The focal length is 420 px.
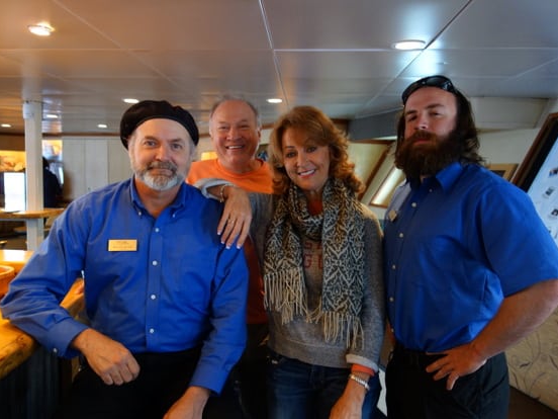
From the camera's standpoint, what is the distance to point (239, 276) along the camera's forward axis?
151cm

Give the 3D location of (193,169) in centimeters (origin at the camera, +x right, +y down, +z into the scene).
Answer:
(-47, -22, 226)

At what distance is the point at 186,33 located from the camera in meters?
2.59

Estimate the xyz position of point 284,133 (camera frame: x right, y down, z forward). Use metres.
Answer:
(0.02, -0.30, 1.64)

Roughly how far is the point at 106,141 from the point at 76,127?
68.4 inches

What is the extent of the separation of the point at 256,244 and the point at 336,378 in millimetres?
580

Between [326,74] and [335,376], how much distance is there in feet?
9.09

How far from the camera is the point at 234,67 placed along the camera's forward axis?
3.38m

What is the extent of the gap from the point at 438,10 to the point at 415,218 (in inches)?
51.2

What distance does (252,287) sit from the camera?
1817mm

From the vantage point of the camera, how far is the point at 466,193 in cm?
133

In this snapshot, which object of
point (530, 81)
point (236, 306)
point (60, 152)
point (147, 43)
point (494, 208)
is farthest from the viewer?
point (60, 152)

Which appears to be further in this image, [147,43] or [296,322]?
[147,43]

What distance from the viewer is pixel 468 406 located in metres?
1.32

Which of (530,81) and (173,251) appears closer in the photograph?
(173,251)

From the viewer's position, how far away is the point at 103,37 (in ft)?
8.83

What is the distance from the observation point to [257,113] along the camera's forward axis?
7.27 feet

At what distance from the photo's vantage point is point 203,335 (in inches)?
59.0

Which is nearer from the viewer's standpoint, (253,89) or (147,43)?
(147,43)

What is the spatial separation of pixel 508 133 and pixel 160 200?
3992 mm

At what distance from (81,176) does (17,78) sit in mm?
7104

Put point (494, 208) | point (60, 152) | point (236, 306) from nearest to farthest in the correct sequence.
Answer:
point (494, 208)
point (236, 306)
point (60, 152)

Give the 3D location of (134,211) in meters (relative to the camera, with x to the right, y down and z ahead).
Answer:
(-0.51, 0.01, 1.46)
